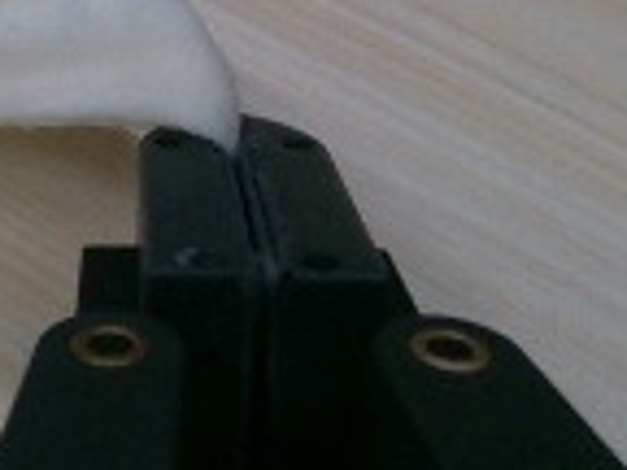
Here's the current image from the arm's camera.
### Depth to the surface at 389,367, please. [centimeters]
about 7.3 cm

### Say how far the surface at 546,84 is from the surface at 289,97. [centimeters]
about 4.5 cm

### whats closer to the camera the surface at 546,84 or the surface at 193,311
the surface at 193,311

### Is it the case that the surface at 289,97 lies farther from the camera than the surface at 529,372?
yes

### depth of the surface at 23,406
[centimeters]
about 6.4 cm

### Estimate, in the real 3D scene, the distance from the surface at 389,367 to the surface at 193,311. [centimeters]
about 1.7 cm

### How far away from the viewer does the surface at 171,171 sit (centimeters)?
about 9.3 cm

